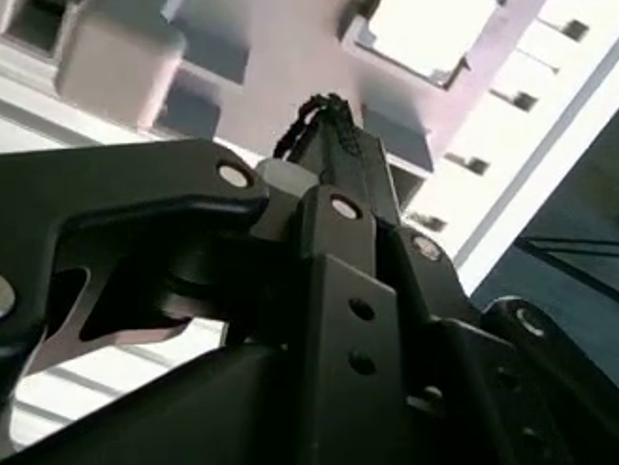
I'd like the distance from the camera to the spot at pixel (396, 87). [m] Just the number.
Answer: 0.349
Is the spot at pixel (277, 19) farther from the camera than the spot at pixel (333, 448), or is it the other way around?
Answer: spot at pixel (277, 19)
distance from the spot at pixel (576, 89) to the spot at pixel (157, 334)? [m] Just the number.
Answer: 0.298
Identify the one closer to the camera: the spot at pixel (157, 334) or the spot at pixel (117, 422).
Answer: spot at pixel (117, 422)
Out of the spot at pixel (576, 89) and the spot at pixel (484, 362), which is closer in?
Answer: spot at pixel (484, 362)
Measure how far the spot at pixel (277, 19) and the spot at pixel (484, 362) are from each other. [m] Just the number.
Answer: 0.261
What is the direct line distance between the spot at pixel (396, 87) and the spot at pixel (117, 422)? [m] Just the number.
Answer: 0.295
